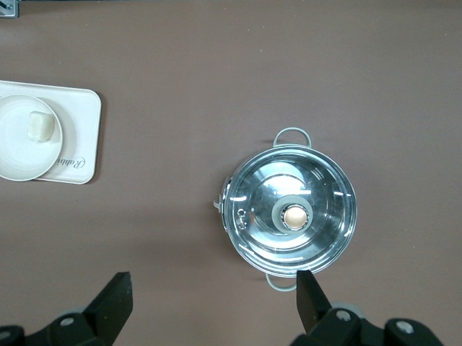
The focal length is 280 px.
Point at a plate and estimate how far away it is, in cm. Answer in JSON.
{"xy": [19, 148], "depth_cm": 64.9}
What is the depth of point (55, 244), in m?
0.66
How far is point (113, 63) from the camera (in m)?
0.64
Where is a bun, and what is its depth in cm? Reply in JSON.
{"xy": [41, 127], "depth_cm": 64.0}
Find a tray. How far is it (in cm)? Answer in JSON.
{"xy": [79, 138], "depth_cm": 64.4}
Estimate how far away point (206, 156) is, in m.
0.64
